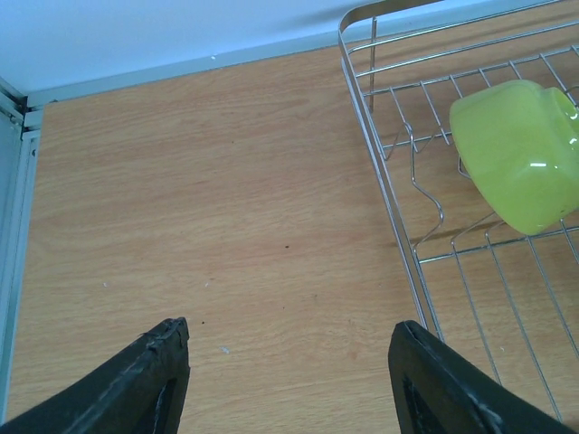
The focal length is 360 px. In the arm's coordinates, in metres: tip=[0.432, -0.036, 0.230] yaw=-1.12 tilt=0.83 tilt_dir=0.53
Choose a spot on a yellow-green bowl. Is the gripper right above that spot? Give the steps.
Yellow-green bowl: at (516, 128)
Where the gripper would land: (314, 349)
Error right in the picture: about 0.129 m
Error up in the picture: about 0.125 m
Picture right, in the arm's axes = (cos(yaw), sin(yaw)) = (cos(-1.12), sin(-1.12)) = (0.436, -0.900)
Picture up, in the arm's axes = (-sin(yaw), cos(yaw)) = (0.900, 0.436)
Move = error right * picture right + error up * picture up = 0.129 * (0.436, -0.900) + 0.125 * (0.900, 0.436) = (0.169, -0.062) m
Goal = tip + move = (0.432, -0.036) + (0.169, -0.062) = (0.601, -0.098) m
Distance to move = sqrt(0.169^2 + (-0.062)^2) = 0.180 m
Lined up (within 0.02 m)? 0.180 >= 0.02, so no
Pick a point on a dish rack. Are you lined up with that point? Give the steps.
Dish rack: at (491, 288)
Where the gripper would land: (314, 349)
Error right in the picture: about 0.151 m
Error up in the picture: about 0.048 m
Picture right, in the arm's axes = (cos(yaw), sin(yaw)) = (cos(-1.12), sin(-1.12)) = (0.436, -0.900)
Picture up, in the arm's axes = (-sin(yaw), cos(yaw)) = (0.900, 0.436)
Move = error right * picture right + error up * picture up = 0.151 * (0.436, -0.900) + 0.048 * (0.900, 0.436) = (0.109, -0.115) m
Goal = tip + move = (0.432, -0.036) + (0.109, -0.115) = (0.541, -0.151) m
Distance to move = sqrt(0.109^2 + (-0.115)^2) = 0.158 m
Lined up (within 0.02 m)? 0.158 >= 0.02, so no
